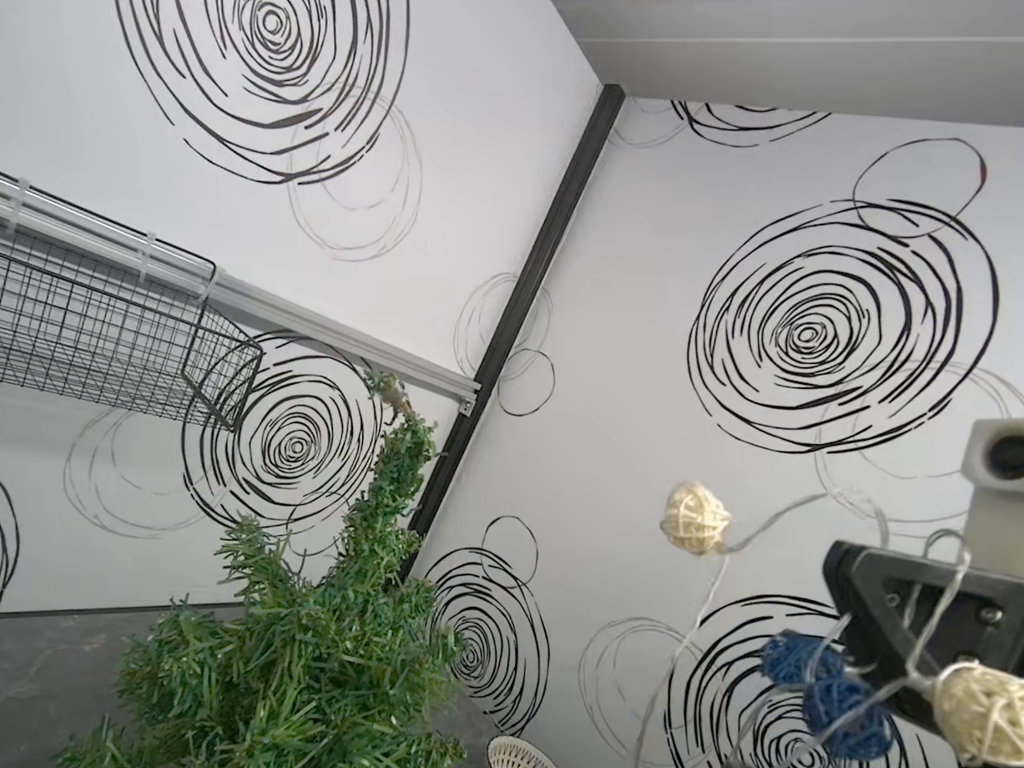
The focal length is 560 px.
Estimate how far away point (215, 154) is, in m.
0.61
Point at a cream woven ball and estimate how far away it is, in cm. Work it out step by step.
Position in the image: (996, 719)
Opposite edges: (981, 763), (1010, 674)
Apparent span = sqrt((1010 - 981)**2 + (763 - 674)**2) = 94 px
Actual span ~ 3.2 cm
Depth = focal length * actual span / apparent span = 560 * 3.2 / 94 = 19.1 cm
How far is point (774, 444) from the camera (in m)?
0.73
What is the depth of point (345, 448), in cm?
91.8
